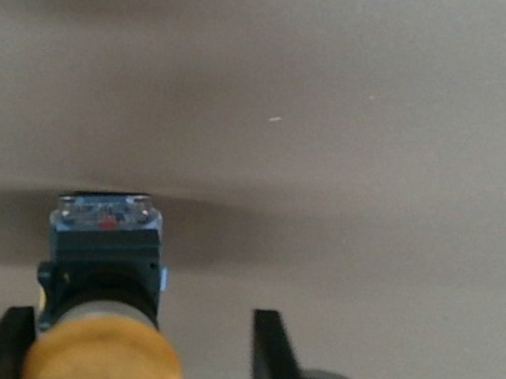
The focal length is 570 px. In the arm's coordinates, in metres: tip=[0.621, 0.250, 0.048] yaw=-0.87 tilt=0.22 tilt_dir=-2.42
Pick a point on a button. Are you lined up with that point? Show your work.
Button: pixel (99, 375)
Where the gripper would land: (148, 339)
Gap right in the image ≈ -0.008 m
Gap up in the image ≈ 0.018 m, ignoring height (the point only appears below the landing spot because of the viewpoint)
Image right, in the arm's axes = (cos(yaw), sin(yaw)) = (cos(-0.87), sin(-0.87)) = (0.645, -0.764)
Image up, in the arm's axes = (-sin(yaw), cos(yaw)) = (0.764, 0.645)
Move = gap right × image right + gap up × image up = -0.008 × (0.645, -0.764) + 0.018 × (0.764, 0.645) = (0.009, 0.018) m
Goal = tip + move = (0.621, 0.250) + (0.009, 0.018) = (0.630, 0.268) m
Distance to move = √(0.009² + 0.018²) = 0.02012 m
Lined up (within 0.02 m)? 0.02012 ≥ 0.02, so no
